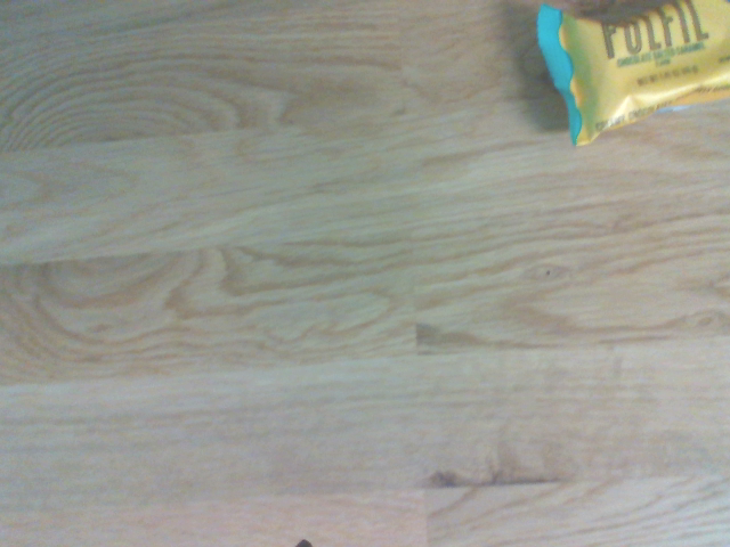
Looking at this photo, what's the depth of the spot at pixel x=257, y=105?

Around 0.303 m.

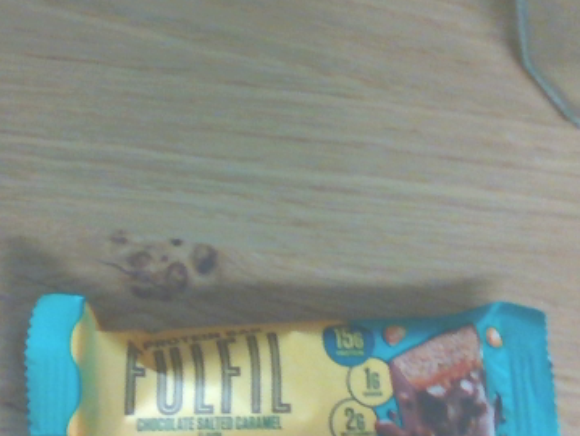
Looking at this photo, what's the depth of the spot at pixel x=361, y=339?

Around 0.246 m.

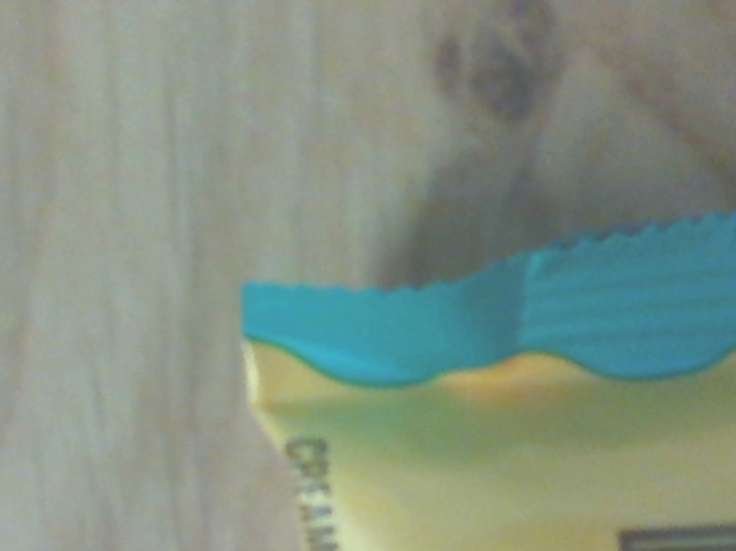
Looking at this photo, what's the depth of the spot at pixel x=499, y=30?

Around 0.145 m.

